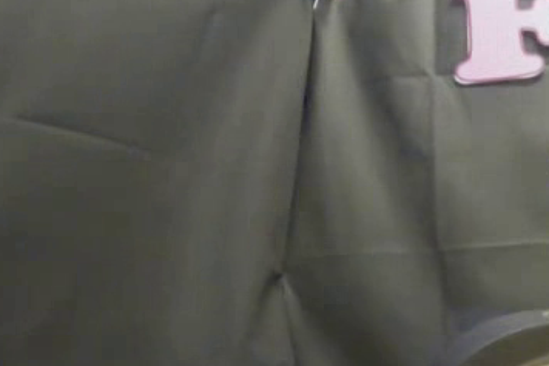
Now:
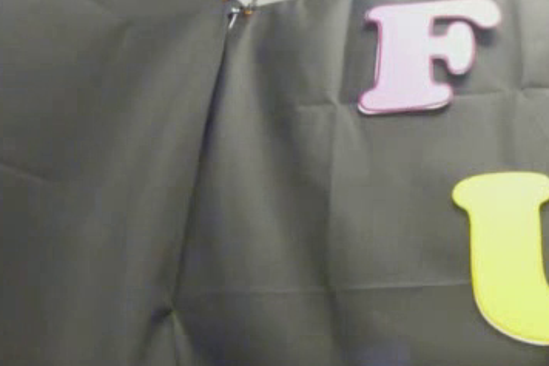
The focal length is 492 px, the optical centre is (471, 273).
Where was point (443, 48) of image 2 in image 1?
[531, 21]
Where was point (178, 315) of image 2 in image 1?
[288, 279]
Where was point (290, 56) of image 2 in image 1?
[381, 31]
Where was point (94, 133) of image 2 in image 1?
[197, 110]
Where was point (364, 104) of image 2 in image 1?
[460, 75]
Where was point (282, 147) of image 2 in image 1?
[383, 118]
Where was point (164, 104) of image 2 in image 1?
[261, 81]
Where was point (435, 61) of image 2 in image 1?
[525, 33]
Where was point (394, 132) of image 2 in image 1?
[491, 100]
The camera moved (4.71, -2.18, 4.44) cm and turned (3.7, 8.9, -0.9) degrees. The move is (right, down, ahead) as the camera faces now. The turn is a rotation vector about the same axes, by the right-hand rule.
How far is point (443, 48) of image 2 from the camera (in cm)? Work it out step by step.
Same point in image 1: (531, 21)
Lens distortion: too large to triangulate
Depth ≈ 88.6 cm
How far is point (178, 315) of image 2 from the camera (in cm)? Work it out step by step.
Same point in image 1: (288, 279)
Lens distortion: too large to triangulate
Depth ≈ 79.7 cm
